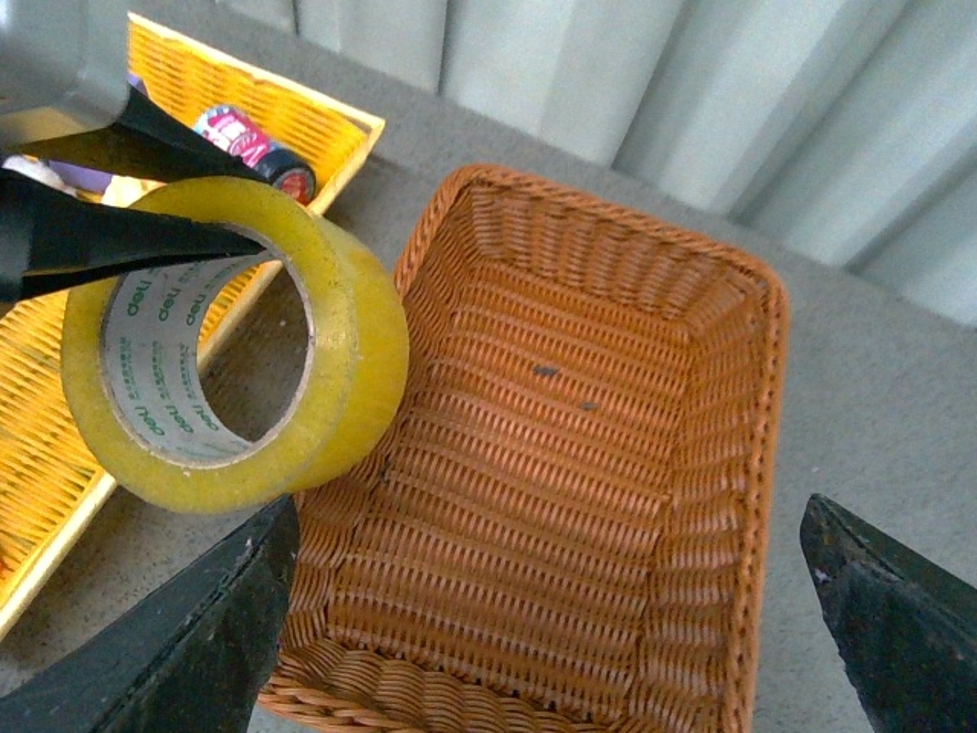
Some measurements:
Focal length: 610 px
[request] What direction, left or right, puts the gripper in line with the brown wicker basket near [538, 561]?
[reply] Right
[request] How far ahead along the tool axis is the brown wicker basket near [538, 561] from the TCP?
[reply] 169 mm
